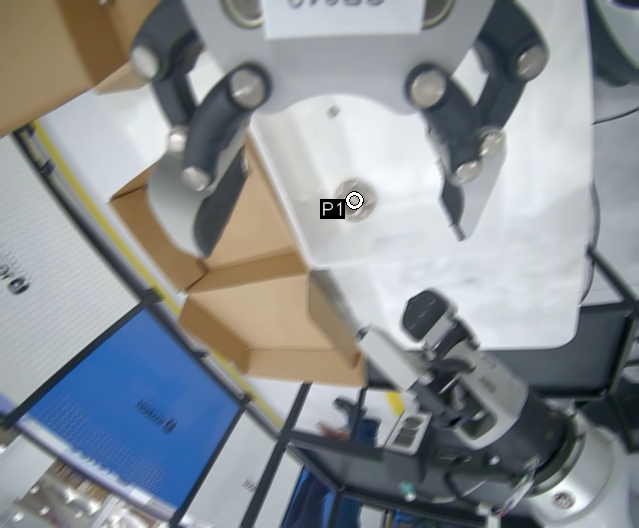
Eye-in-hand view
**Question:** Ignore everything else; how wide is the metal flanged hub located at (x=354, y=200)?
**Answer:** About 51 mm

